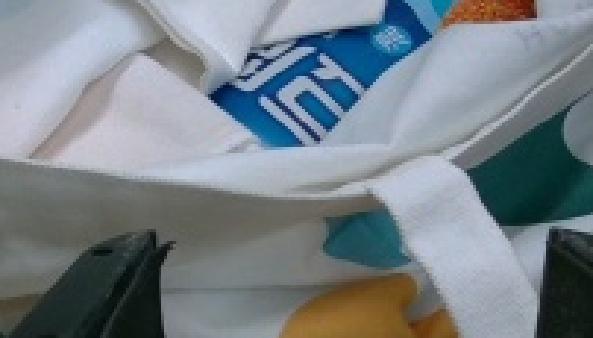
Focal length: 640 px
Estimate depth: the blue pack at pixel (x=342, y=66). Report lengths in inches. 9.7in.
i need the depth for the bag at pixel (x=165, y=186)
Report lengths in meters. 0.136m.
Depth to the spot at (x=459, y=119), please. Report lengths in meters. 0.186m.
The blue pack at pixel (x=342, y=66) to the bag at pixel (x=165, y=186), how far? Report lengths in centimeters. 12.7cm.
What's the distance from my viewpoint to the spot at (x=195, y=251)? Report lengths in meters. 0.155m.
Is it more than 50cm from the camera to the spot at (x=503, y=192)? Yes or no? No.
